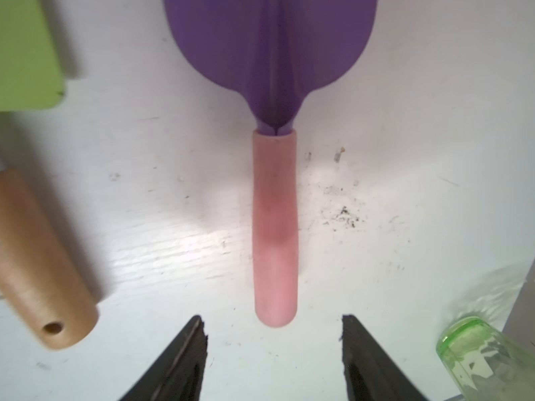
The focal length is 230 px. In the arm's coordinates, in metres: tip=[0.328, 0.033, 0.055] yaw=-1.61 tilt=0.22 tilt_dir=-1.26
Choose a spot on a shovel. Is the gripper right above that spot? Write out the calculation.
Shovel: at (4, 65)
Where the gripper would land: (263, 291)
Offset right in the image ≈ -0.080 m
Offset up in the image ≈ 0.091 m
Image right, in the arm's axes = (cos(yaw), sin(yaw)) = (cos(-1.61), sin(-1.61)) = (-0.039, -0.999)
Image up, in the arm's axes = (-sin(yaw), cos(yaw)) = (0.999, -0.039)
Move = offset right * image right + offset up * image up = -0.080 * (-0.039, -0.999) + 0.091 * (0.999, -0.039) = (0.094, 0.076) m
Target = tip + move = (0.328, 0.033) + (0.094, 0.076) = (0.422, 0.109) m
Length of the move = sqrt(0.094^2 + 0.076^2) = 0.121 m
Lined up (within 0.02 m)? 0.121 >= 0.02, so no
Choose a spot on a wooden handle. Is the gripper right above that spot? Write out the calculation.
Wooden handle: at (53, 313)
Where the gripper would land: (263, 291)
Offset right in the image ≈ -0.091 m
Offset up in the image ≈ 0.002 m
Image right, in the arm's axes = (cos(yaw), sin(yaw)) = (cos(-1.61), sin(-1.61)) = (-0.039, -0.999)
Image up, in the arm's axes = (-sin(yaw), cos(yaw)) = (0.999, -0.039)
Move = offset right * image right + offset up * image up = -0.091 * (-0.039, -0.999) + 0.002 * (0.999, -0.039) = (0.006, 0.091) m
Target = tip + move = (0.328, 0.033) + (0.006, 0.091) = (0.334, 0.124) m
Length of the move = sqrt(0.006^2 + 0.091^2) = 0.091 m
Lined up (within 0.02 m)? 0.091 >= 0.02, so no
